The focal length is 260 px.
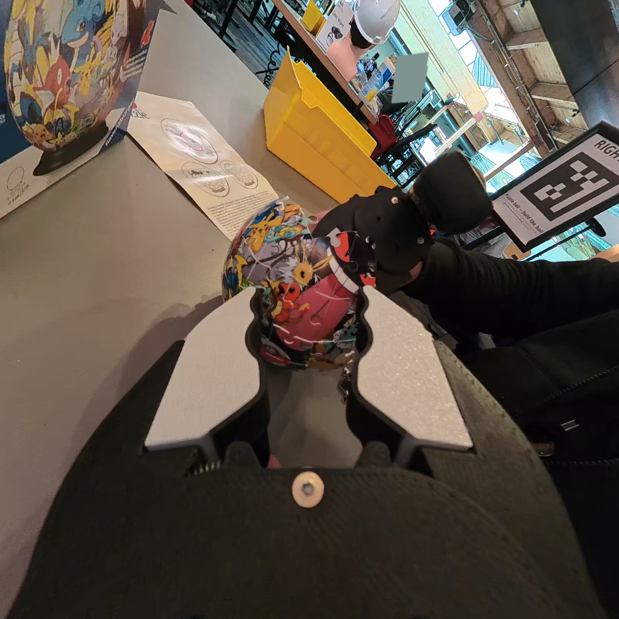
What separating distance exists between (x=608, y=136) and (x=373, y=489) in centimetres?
109.2

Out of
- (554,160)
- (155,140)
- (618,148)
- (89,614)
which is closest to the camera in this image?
(89,614)

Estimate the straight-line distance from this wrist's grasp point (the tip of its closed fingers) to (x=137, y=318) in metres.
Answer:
0.12

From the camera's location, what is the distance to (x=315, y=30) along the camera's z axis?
169.9 cm

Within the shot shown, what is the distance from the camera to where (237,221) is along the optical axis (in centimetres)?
28.9

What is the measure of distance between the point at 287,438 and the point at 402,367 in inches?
5.81

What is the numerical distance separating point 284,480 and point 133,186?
261 mm

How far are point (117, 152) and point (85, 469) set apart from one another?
27.0cm

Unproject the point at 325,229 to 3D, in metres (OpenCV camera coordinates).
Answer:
(0.013, -0.068, 0.221)

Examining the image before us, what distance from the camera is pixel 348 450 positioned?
22.8 centimetres

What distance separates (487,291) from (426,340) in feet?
1.12

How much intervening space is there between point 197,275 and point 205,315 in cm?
3.8

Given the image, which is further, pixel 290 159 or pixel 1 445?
pixel 290 159

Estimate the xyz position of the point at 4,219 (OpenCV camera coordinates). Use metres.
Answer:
(-0.174, -0.052, 0.148)

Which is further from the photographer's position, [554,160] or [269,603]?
[554,160]

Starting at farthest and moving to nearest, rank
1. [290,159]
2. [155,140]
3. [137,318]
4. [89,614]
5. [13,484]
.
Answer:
[290,159], [155,140], [137,318], [13,484], [89,614]

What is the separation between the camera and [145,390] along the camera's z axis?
7.3 cm

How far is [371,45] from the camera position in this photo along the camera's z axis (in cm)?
132.7

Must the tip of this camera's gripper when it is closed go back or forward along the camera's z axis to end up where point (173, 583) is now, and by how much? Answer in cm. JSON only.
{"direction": "back", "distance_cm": 10.4}

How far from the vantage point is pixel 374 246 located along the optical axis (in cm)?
22.2

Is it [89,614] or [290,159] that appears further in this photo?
[290,159]

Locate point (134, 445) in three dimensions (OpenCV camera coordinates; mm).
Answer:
(-40, 31, 60)

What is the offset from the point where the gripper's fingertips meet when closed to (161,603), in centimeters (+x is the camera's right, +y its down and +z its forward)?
(-2.1, 5.2, -10.6)

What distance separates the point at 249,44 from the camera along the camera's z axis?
367.5 centimetres

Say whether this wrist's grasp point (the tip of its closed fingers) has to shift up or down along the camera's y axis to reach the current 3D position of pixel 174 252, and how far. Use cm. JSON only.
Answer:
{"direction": "up", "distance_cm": 3.7}

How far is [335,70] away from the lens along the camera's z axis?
1357 millimetres

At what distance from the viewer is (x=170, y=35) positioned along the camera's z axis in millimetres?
419
